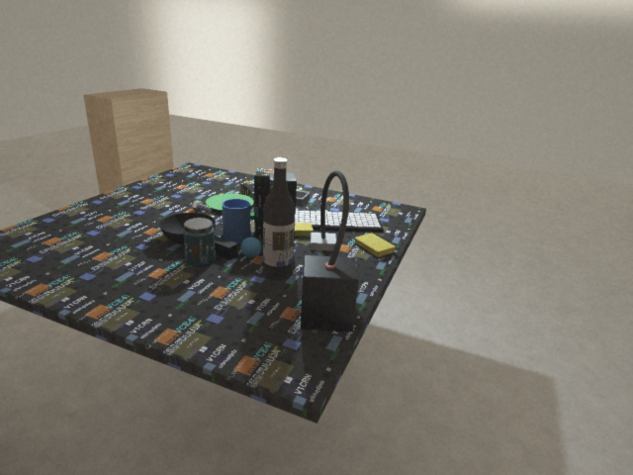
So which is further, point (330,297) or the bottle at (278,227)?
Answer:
I'd go with the bottle at (278,227).
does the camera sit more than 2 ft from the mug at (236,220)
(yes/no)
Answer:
yes
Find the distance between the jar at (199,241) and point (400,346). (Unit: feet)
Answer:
Approximately 4.1 ft.
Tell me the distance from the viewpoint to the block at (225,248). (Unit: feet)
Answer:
The depth is 3.8 ft.
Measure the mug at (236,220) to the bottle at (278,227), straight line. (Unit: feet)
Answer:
My estimate is 0.8 ft.
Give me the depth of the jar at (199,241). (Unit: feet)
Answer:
Roughly 3.6 ft.
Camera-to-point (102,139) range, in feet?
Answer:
Roughly 8.0 ft from the viewpoint.
